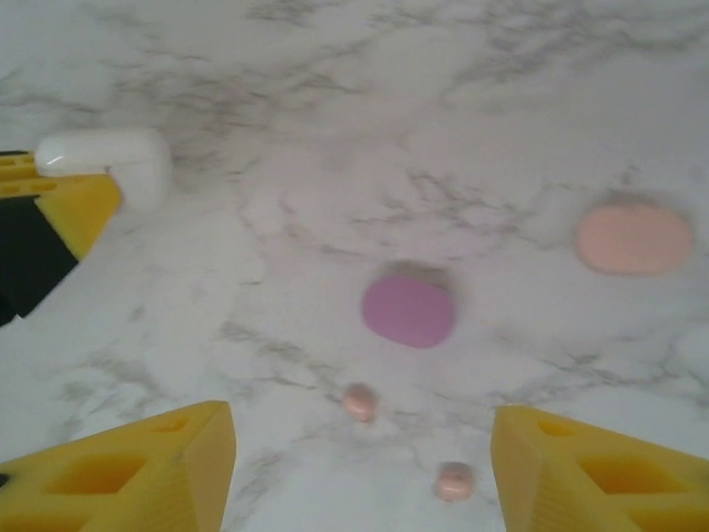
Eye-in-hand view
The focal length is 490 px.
If this photo were printed as a transparency, would the peach case at (633, 238) appear on the left or right when viewed face-down? Answer: left
Suppose a robot drags the peach case at (633, 238) a little to the right. Relative to the image, is that away from the centre or toward the centre? Answer: away from the centre
